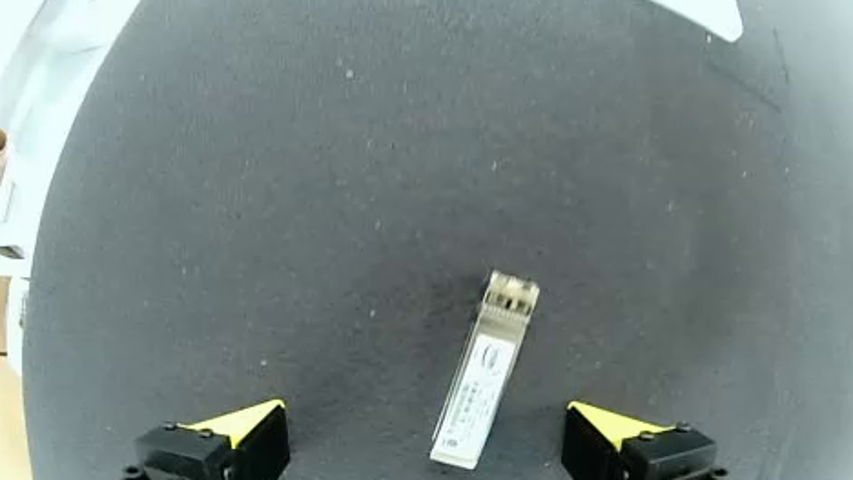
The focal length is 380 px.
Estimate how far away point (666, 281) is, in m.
0.109
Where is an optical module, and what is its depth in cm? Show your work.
Location: (483, 393)
Endpoints: (459, 363), (508, 380)
Size in the image = √((508 − 459)² + (380 − 363)²) = 52 px
Real size ≈ 1.4 cm
Distance from the camera = focal length × real size ÷ size in the image = 380 × 1.4 ÷ 52 = 10.2 cm
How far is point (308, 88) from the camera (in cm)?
11.7
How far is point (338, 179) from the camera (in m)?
0.114
